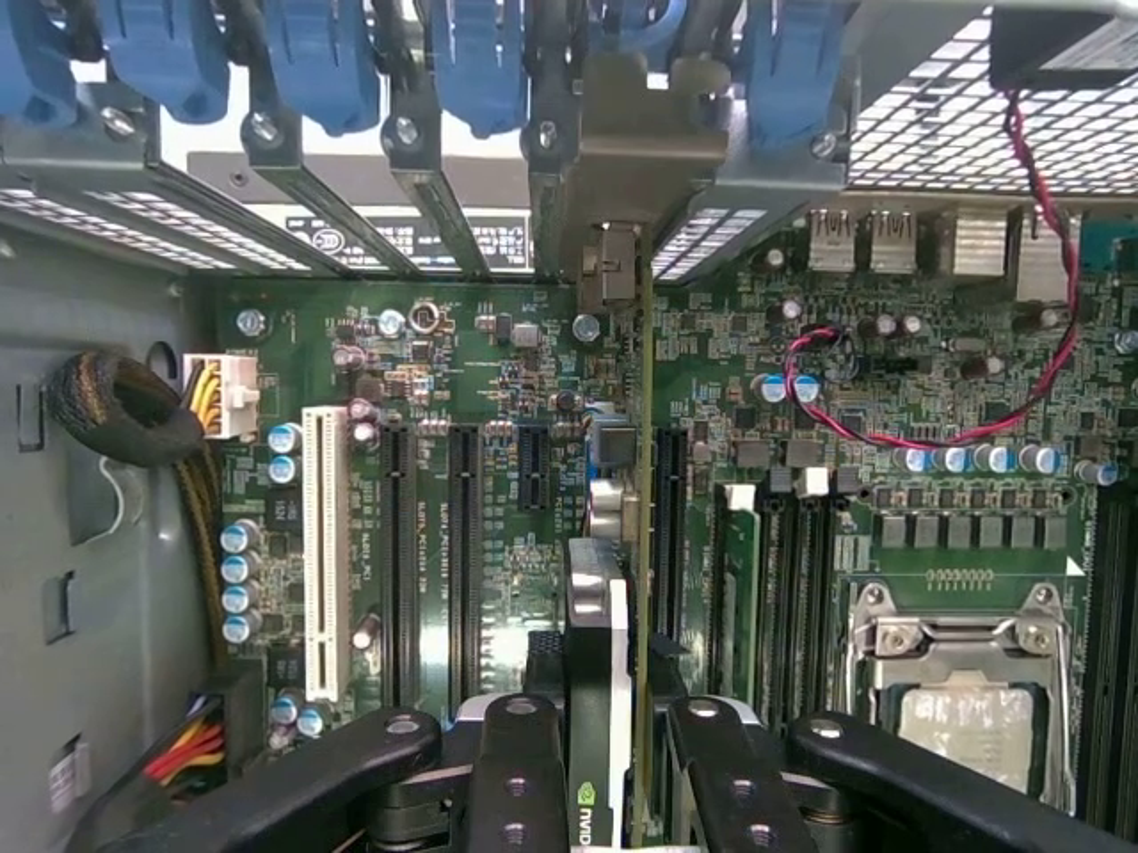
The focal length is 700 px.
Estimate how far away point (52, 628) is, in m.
0.152
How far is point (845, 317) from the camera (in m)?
0.213
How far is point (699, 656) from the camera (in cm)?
21.8
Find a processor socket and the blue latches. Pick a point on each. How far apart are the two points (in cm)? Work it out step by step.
Processor socket: at (959, 693), depth ≈ 21.8 cm
Blue latches: at (320, 61), depth ≈ 8.6 cm
Difference in the image plane ≈ 20.1 cm
Depth difference = 21.8 - 8.6 = 13.2 cm
Straight-line distance = √(difference in the image plane² + depth difference²) = √(20.1² + 13.2²) = 24.0 cm
